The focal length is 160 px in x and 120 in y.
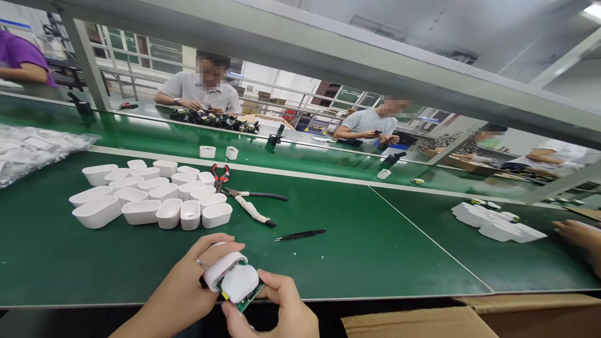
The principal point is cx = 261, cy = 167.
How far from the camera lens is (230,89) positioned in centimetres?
111.7

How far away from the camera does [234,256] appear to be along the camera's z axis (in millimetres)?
179

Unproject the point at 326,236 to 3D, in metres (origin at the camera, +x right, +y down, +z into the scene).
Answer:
(0.127, 0.178, 0.303)

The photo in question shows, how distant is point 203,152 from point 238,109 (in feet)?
3.19

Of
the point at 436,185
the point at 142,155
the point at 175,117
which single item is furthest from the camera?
the point at 436,185

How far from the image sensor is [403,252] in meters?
0.31

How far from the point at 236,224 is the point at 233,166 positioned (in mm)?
268

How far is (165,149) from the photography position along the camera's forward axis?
0.65m

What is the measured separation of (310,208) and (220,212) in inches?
8.67

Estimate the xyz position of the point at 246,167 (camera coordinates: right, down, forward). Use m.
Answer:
(-0.051, 0.003, 0.514)

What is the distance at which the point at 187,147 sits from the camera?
68.9 centimetres

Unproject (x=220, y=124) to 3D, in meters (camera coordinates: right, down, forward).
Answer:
(-0.226, -0.313, 0.868)

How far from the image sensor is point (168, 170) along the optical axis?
0.35 m

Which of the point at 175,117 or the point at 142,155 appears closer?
the point at 142,155

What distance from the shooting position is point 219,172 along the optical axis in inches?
16.76

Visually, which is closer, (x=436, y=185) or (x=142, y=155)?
(x=142, y=155)

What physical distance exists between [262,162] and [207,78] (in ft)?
3.30

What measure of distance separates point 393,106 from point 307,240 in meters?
1.68

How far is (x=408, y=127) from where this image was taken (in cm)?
707.0

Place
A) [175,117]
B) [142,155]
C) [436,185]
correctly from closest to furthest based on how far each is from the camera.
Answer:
[142,155], [175,117], [436,185]

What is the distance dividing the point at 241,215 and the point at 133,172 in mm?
243

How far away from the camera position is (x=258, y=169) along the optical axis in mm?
514
